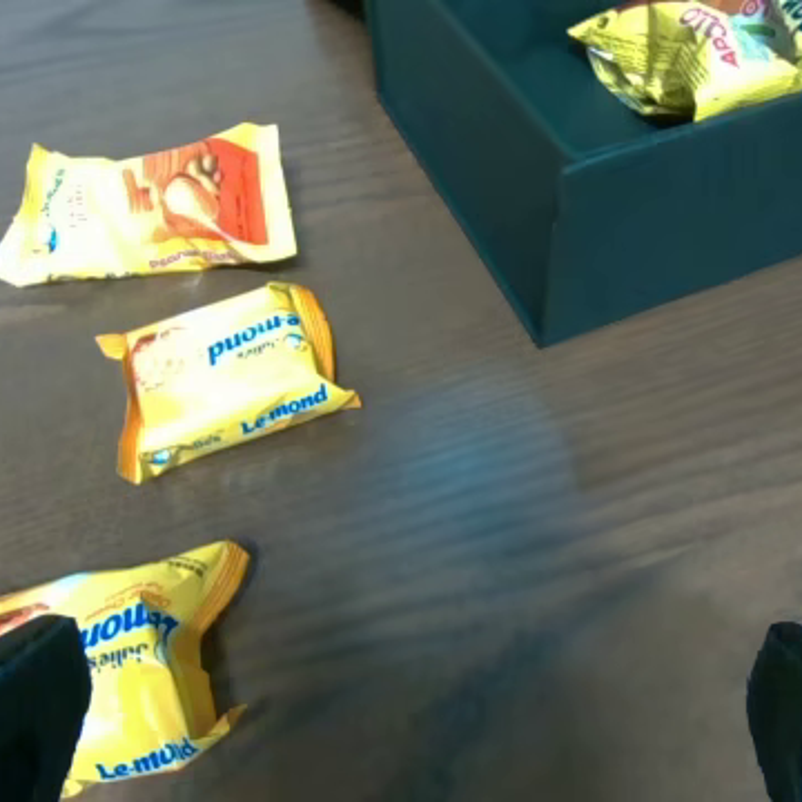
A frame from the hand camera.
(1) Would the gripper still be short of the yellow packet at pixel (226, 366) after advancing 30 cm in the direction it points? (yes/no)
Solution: no
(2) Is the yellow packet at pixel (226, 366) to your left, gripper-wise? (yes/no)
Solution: yes
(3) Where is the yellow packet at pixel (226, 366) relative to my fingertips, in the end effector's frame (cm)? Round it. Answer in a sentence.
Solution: Shift 6 cm to the left, 2 cm down and 15 cm forward.
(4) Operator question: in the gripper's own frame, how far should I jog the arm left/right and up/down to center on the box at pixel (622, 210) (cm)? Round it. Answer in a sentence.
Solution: The sideways and vertical offset from the gripper's axis to the box at pixel (622, 210) is 6 cm to the right and 3 cm up.
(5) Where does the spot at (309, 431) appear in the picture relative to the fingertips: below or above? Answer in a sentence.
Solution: In the picture, the spot at (309, 431) is above the fingertips.
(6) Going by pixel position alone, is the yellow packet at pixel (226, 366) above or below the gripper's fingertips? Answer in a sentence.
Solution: The yellow packet at pixel (226, 366) appears above the gripper's fingertips in the 2D image.
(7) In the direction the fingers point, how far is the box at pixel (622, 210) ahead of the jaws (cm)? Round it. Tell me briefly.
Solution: Something like 15 cm.
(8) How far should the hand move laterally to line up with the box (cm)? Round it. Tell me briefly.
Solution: Estimate: 6 cm to the right.
